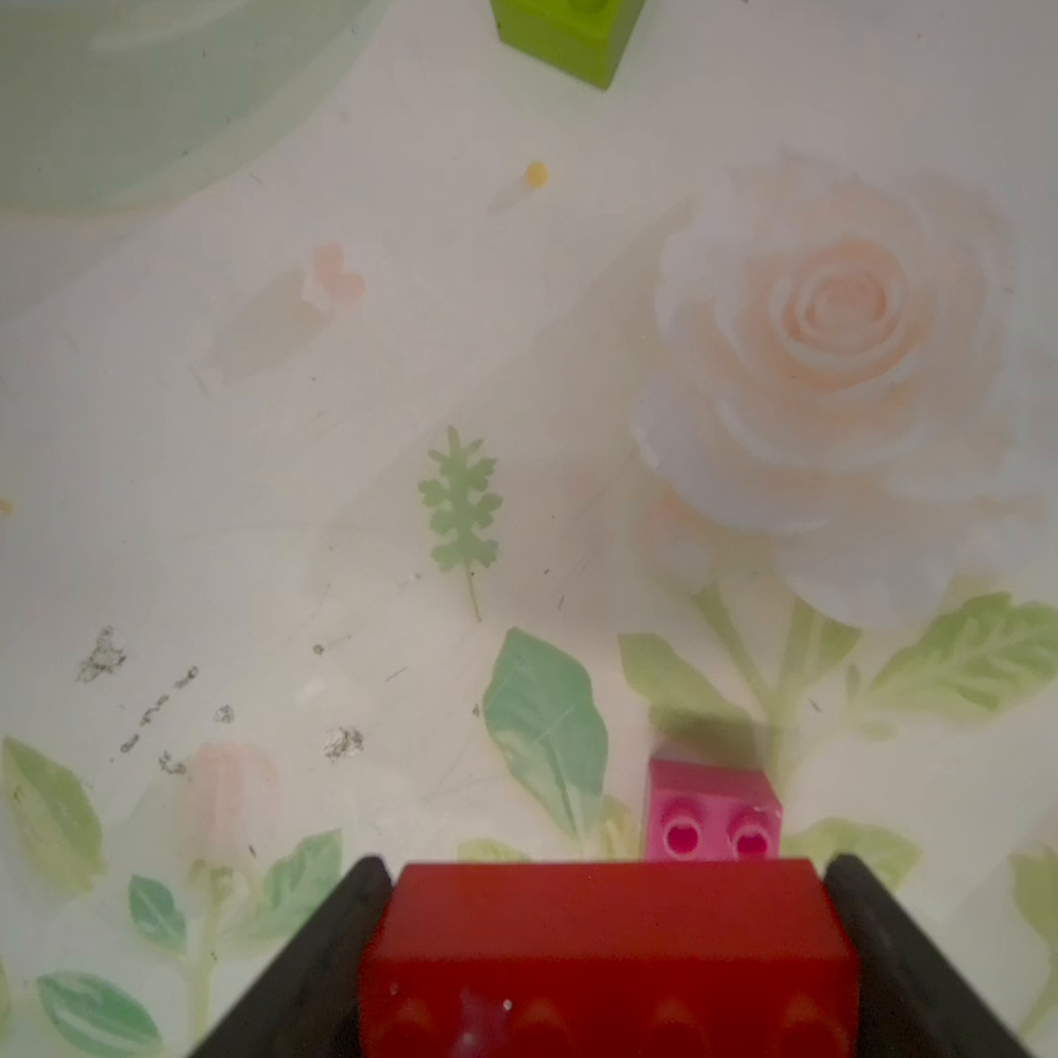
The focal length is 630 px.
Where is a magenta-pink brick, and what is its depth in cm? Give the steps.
Pixel: (714, 814)
Edge pixels: (648, 808), (782, 812)
Apparent size = √((782 − 648)² + (812 − 808)²) = 134 px
Physical size ≈ 3.4 cm
Distance from the camera = focal length × physical size / apparent size = 630 × 3.4 / 134 = 16.0 cm
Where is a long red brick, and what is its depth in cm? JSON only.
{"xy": [606, 955], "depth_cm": 7.5}
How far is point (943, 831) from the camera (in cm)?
17.5
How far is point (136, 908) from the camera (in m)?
0.18
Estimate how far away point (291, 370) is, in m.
0.18
